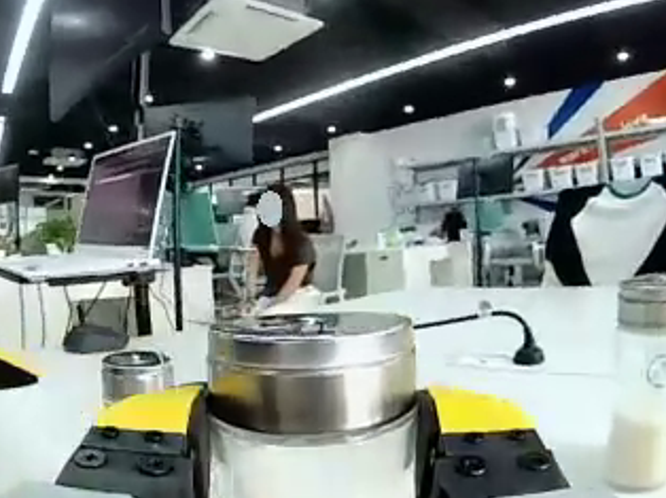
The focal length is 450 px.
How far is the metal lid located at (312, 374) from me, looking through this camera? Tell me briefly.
Estimated at 0.09 m.
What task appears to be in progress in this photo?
The gripper appears to be grasping a clear jar with a metal lid.
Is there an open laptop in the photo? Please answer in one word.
Yes
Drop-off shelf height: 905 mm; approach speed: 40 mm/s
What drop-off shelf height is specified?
The specified drop-off shelf height is 905 mm.
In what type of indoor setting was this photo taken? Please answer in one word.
Office
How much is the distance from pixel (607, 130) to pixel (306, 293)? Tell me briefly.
The distance is about 3.89 m.
